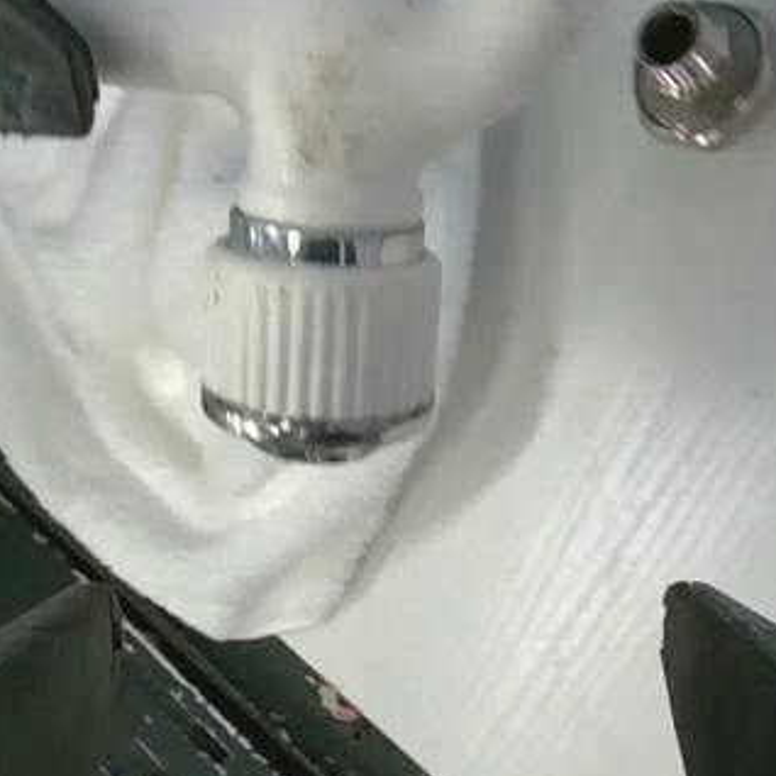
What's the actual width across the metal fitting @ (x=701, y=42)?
approx. 4.0 cm
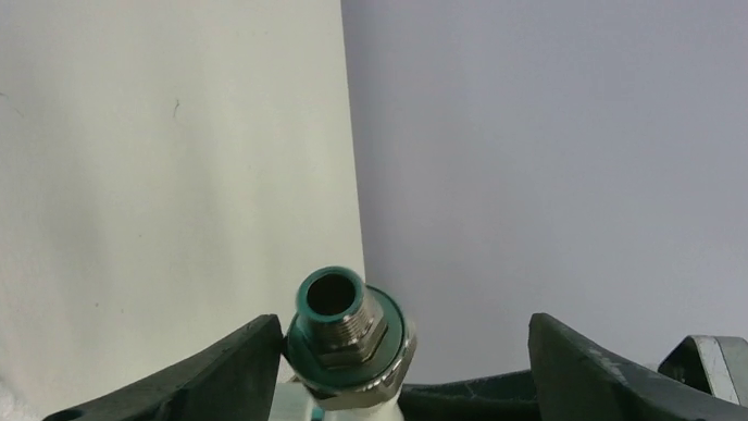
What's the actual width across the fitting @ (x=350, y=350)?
approx. 3.8 cm
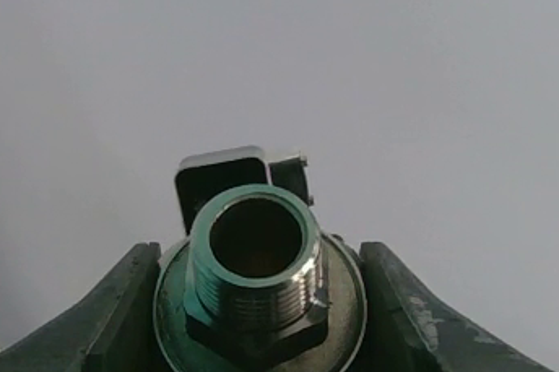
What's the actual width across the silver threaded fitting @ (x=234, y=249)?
approx. 2.1 cm
